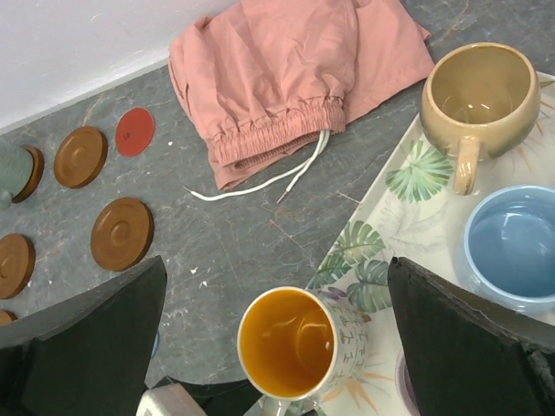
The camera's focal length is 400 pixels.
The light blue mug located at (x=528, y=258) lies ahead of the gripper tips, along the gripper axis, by 5 in.
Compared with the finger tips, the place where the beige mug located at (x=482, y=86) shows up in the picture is higher.
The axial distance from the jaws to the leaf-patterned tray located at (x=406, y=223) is 7 in.
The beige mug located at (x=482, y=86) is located 14 in from the end effector's fingertips.
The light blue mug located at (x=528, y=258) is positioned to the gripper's right.
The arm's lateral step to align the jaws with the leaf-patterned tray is 5 in right.
